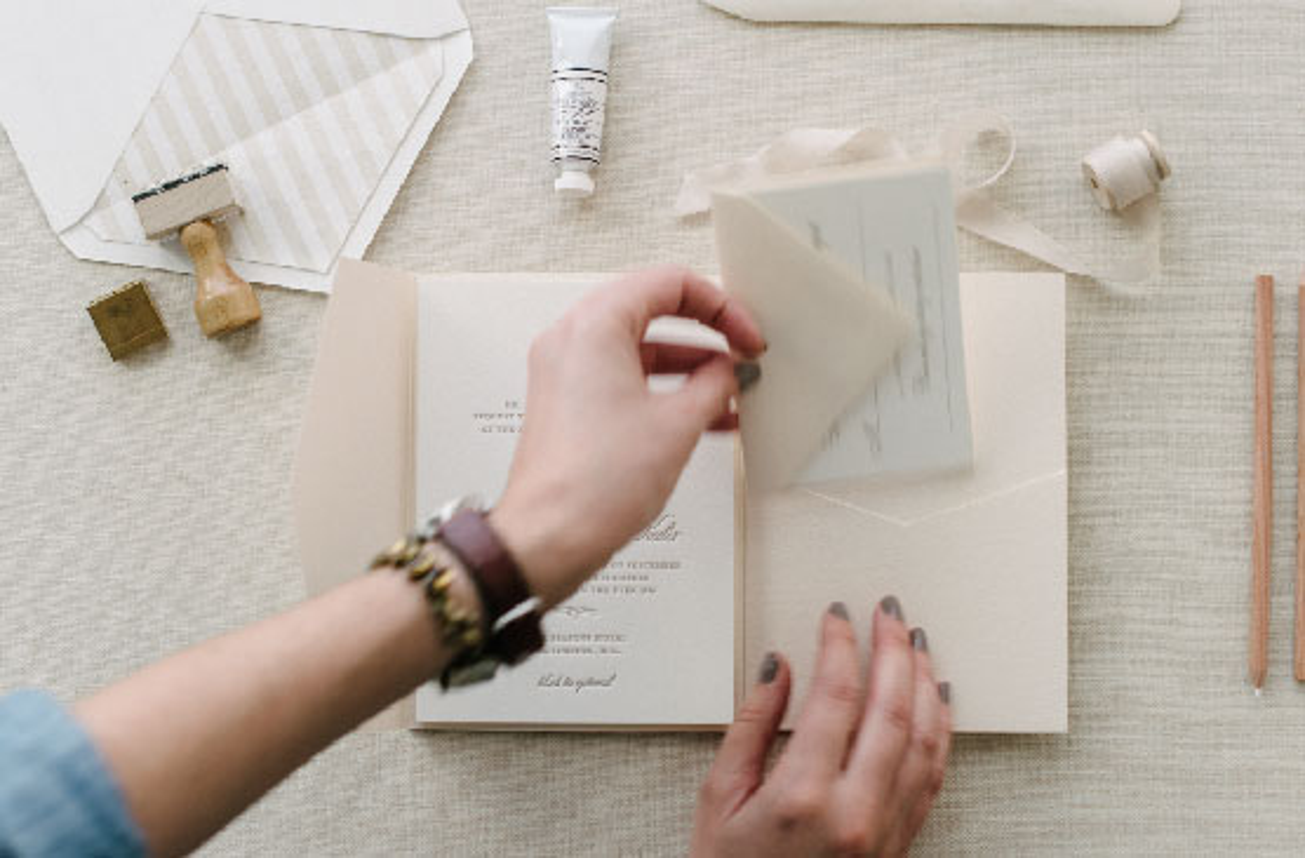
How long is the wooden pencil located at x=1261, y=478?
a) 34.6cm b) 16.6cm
b
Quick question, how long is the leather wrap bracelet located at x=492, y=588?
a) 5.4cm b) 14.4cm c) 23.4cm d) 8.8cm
a
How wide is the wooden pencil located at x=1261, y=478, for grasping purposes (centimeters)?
0.6cm.
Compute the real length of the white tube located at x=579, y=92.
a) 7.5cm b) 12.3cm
a
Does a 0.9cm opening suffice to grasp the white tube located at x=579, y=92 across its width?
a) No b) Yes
a
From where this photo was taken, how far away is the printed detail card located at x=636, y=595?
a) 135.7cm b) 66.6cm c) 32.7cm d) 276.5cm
b
